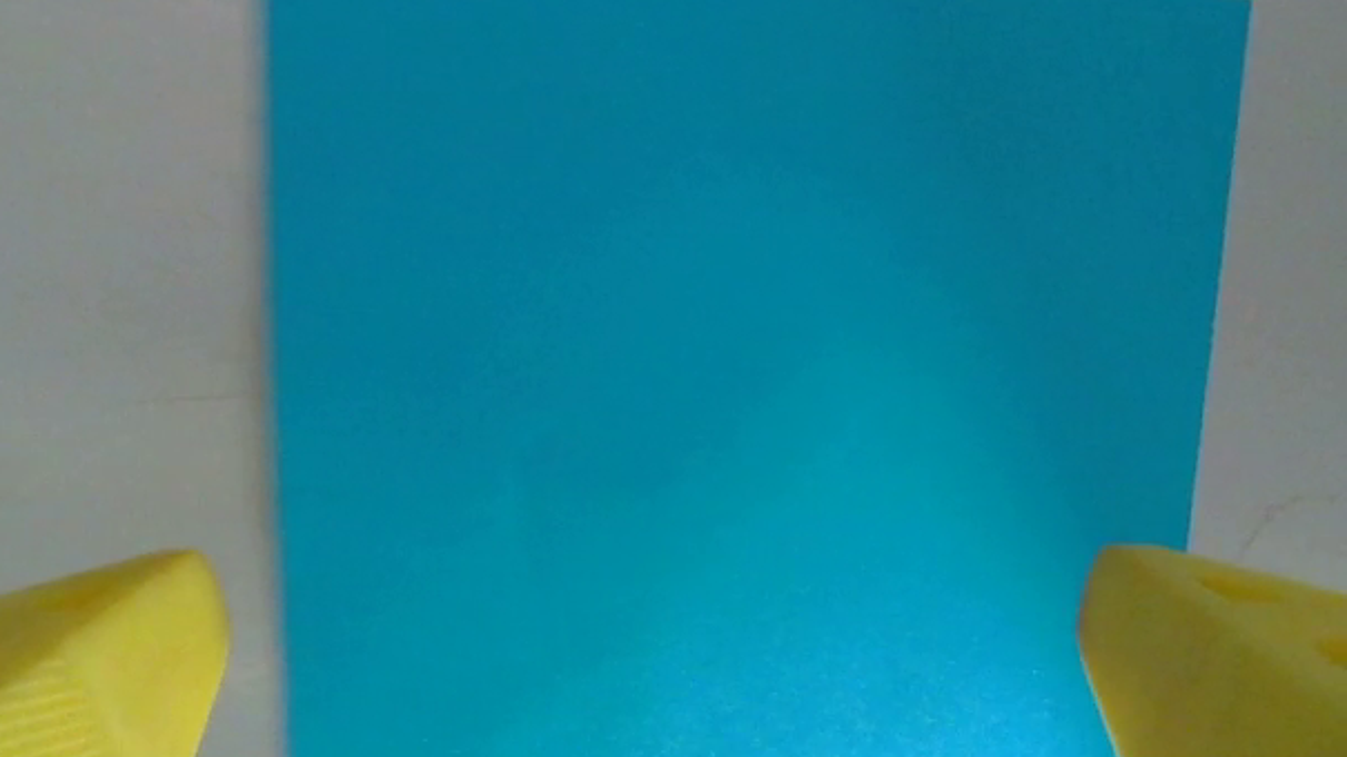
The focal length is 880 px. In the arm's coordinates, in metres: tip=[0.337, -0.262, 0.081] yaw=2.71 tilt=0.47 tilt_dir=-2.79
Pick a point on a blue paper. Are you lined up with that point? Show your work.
Blue paper: at (746, 292)
Spot straight below the gripper: (528, 432)
Offset right in the image: about 0.041 m
Offset up in the image: about 0.022 m
Image right, in the arm's axes = (cos(yaw), sin(yaw)) = (cos(2.71), sin(2.71)) = (-0.908, 0.418)
Image up, in the arm's axes = (-sin(yaw), cos(yaw)) = (-0.418, -0.908)
Move = offset right * image right + offset up * image up = 0.041 * (-0.908, 0.418) + 0.022 * (-0.418, -0.908) = (-0.046, -0.003) m
New position = tip + move = (0.337, -0.262) + (-0.046, -0.003) = (0.291, -0.265) m
Distance to move = sqrt((-0.046)^2 + (-0.003)^2) = 0.046 m
Lined up (within 0.02 m)? 0.046 >= 0.02, so no
